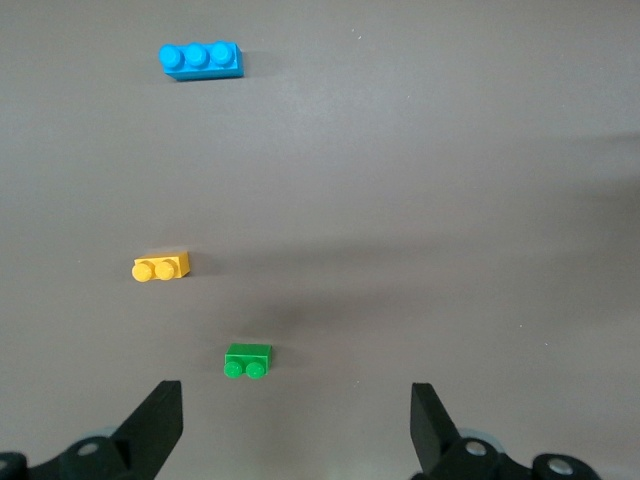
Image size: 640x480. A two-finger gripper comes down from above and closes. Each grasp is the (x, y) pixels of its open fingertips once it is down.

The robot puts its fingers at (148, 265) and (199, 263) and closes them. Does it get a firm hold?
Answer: No

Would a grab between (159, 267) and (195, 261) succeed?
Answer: No

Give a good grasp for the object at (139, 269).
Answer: [[160, 248], [166, 281]]

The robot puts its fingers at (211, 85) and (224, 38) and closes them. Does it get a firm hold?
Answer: Yes

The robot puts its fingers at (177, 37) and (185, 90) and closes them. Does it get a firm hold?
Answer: Yes

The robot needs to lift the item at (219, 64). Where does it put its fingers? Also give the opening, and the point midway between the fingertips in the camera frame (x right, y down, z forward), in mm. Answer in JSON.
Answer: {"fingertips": [[202, 41], [207, 83]], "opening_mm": 52, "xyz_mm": [-154, -237, 503]}

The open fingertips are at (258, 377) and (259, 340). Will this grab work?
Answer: Yes

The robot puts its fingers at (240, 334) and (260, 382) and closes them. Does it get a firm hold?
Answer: Yes

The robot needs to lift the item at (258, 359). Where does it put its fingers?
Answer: [[222, 352], [274, 366]]

